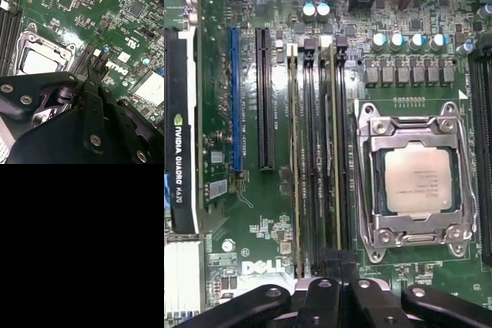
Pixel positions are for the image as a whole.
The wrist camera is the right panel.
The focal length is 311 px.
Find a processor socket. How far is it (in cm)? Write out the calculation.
Position in the image: (418, 179)
Opposite edges: (355, 182), (470, 175)
Span in the image = sqrt((470 - 355)**2 + (182 - 175)**2) = 115 px
Actual span ~ 7.7 cm
Depth = focal length * actual span / span in the image = 311 * 7.7 / 115 = 20.8 cm
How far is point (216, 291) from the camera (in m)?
0.190
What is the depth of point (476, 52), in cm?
20.5
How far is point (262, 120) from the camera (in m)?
0.197
